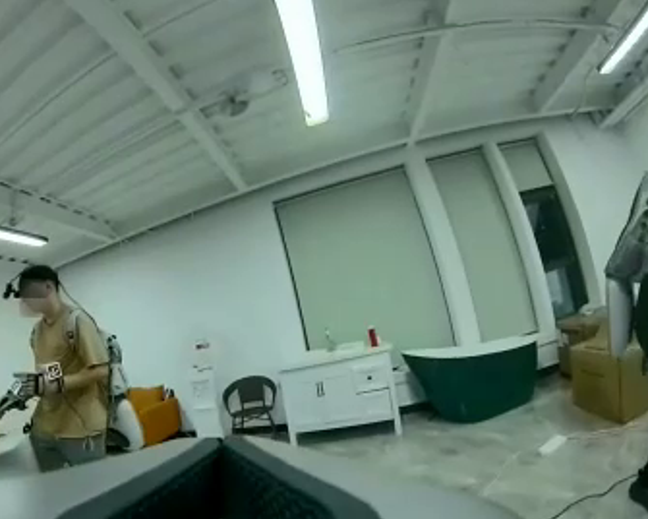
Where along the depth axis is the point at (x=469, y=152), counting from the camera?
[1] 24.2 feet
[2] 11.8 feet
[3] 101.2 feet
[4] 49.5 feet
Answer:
[2] 11.8 feet
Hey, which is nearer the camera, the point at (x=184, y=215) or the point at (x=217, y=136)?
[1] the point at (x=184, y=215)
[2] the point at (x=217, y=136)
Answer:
[2] the point at (x=217, y=136)
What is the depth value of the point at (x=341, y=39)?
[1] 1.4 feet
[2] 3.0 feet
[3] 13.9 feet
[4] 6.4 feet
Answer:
[4] 6.4 feet
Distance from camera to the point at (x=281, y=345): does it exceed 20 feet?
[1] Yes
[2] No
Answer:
[2] No
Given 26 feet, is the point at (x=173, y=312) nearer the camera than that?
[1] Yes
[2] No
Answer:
[1] Yes
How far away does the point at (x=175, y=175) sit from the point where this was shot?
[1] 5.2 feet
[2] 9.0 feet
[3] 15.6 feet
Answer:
[2] 9.0 feet
